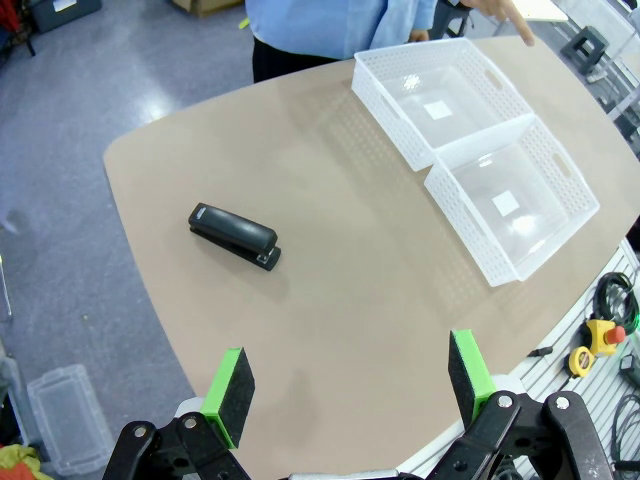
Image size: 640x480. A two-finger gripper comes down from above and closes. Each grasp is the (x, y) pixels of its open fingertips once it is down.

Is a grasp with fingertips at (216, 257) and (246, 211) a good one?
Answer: Yes

